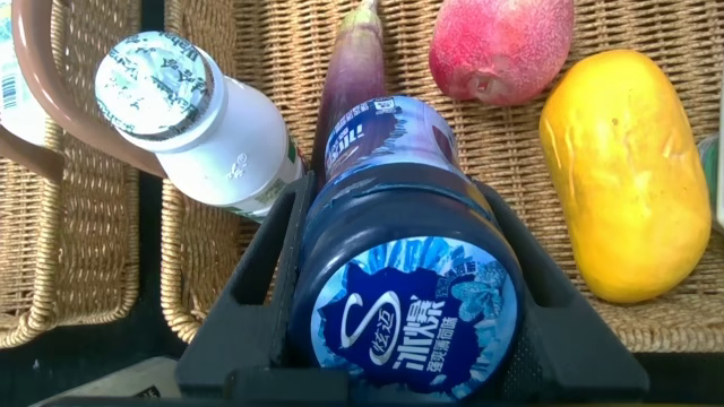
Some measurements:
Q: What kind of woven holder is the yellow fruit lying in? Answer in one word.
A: Basket
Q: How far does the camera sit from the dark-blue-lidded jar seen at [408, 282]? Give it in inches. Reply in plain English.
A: About 2.7 in.
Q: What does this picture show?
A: A black gripper holds a dark blue container with Chinese writing on its lid above a woven basket containing a white bottle, an eggplant, a reddish fruit and a yellow fruit.
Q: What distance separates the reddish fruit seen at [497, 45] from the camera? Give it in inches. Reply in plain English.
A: Close to 6.5 in.
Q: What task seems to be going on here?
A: Picking or placing a container
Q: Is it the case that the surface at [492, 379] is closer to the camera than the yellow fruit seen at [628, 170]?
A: Yes.
